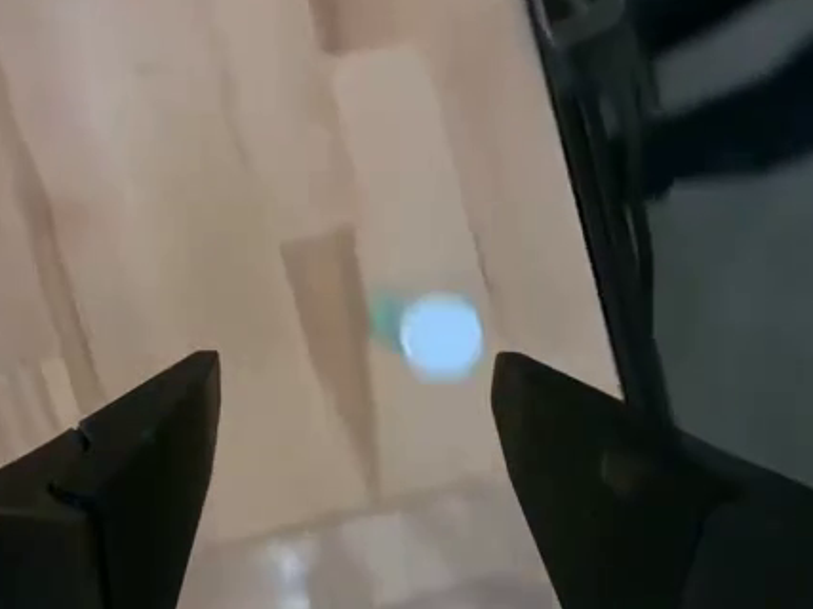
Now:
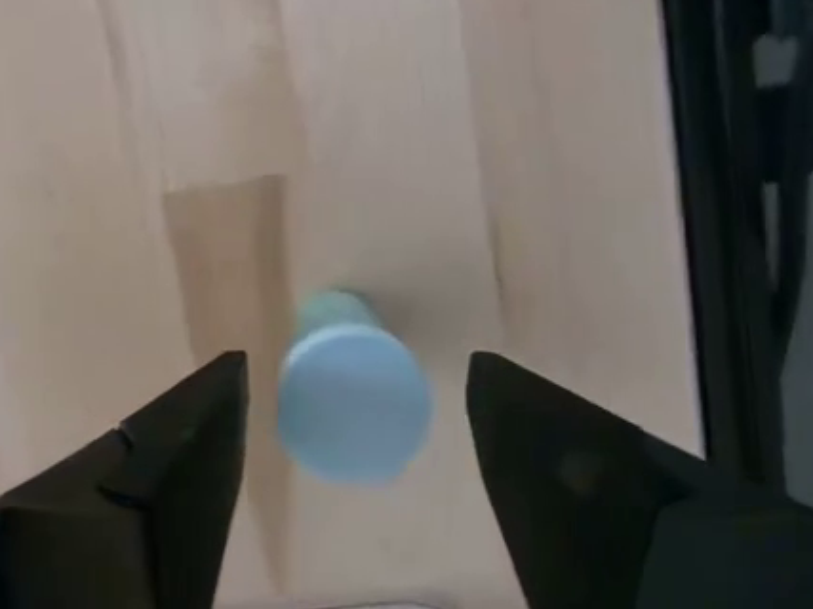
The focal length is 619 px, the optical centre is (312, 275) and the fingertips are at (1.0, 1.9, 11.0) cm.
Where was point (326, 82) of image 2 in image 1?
[370, 163]
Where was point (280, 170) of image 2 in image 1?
[349, 222]
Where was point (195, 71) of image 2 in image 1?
[291, 167]
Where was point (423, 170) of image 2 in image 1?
[434, 213]
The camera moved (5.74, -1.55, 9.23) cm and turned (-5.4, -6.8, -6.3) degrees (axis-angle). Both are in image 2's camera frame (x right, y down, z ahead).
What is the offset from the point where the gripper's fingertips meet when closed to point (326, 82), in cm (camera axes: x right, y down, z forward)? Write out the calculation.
Match in image 1: (370, 163)
Lens distortion: small
Corrected for the turn = (370, 163) rotated by (5.4, 6.8, 6.3) degrees = (463, 110)
Disparity in x = 463 - 326 = 137 px
Pixels from centre = 463 - 312 = 151 px
Depth = (focal length * move right - pixels from centre * move ahead) / disparity = (619 * 5.74 - 151 * 9.23) / 137 = (3553.06 - 1393.73) / 137 = 2159.33 / 137 = 15.8 cm
Right of the camera = (x - centre x) * depth / focal length = (326 - 312) * 15.8 / 619 = 0.4 cm
Down from the camera = (y - centre y) * depth / focal length = (82 - 275) * 15.8 / 619 = -4.9 cm
Offset = (right, down, depth) - fingertips = (0.4, -4.9, 15.8) - (1.0, 1.9, 11.0) = (-0.6, -6.8, 4.8) cm
Is that point where the fingertips would close? no
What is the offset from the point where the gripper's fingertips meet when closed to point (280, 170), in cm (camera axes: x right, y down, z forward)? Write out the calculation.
Match in image 1: (349, 222)
Lens distortion: small
Corrected for the turn = (349, 222) rotated by (5.4, 6.8, 6.3) degrees = (434, 170)
Disparity in x = 434 - 280 = 154 px
Pixels from centre = 434 - 312 = 122 px
Depth = (focal length * move right - pixels from centre * move ahead) / disparity = (619 * 5.74 - 122 * 9.23) / 154 = (3553.06 - 1126.06) / 154 = 2427 / 154 = 15.8 cm
Right of the camera = (x - centre x) * depth / focal length = (280 - 312) * 15.8 / 619 = -0.8 cm
Down from the camera = (y - centre y) * depth / focal length = (170 - 275) * 15.8 / 619 = -2.7 cm
Offset = (right, down, depth) - fingertips = (-0.8, -2.7, 15.8) - (1.0, 1.9, 11.0) = (-1.8, -4.6, 4.8) cm
Is that point where the fingertips would close? no
